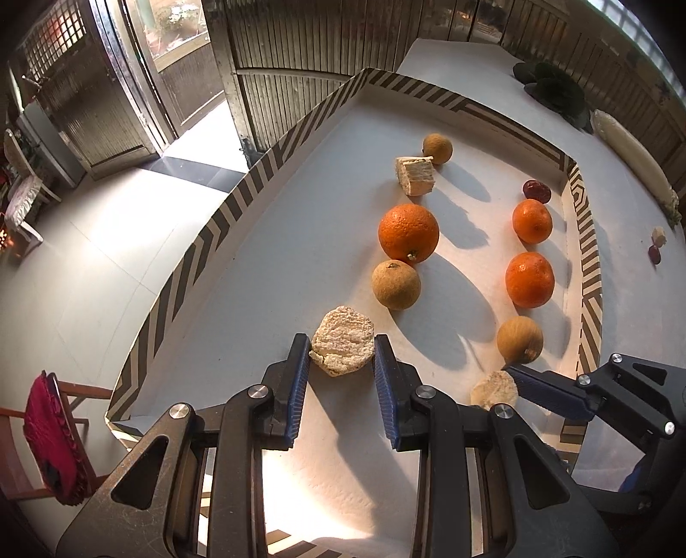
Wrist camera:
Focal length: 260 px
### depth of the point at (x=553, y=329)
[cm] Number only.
13.1

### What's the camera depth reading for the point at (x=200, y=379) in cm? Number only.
12.0

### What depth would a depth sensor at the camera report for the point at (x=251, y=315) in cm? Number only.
13.5

